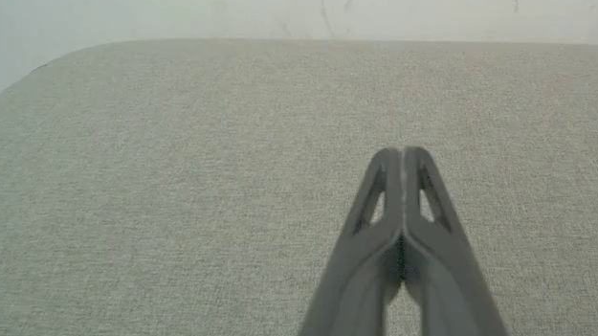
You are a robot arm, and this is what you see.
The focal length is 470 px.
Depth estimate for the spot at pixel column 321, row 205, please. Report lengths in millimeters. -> 287 mm or so.
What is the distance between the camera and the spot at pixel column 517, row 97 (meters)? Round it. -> The spot at pixel column 517, row 97 sits about 0.34 m away.
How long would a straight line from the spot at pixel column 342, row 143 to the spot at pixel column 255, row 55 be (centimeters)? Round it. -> About 19 cm apart.
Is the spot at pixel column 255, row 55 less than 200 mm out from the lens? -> no
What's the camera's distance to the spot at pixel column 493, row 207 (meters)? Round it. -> The depth is 0.26 m.
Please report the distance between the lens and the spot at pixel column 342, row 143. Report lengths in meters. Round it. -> It's 0.33 m away.
